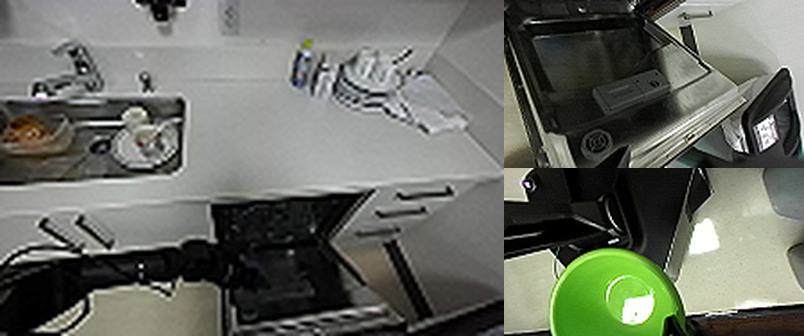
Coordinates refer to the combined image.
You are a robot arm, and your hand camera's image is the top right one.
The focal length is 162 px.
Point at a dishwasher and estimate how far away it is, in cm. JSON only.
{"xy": [638, 102], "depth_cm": 42.1}
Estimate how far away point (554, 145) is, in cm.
29.3
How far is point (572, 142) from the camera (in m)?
0.298
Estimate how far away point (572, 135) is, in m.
0.308
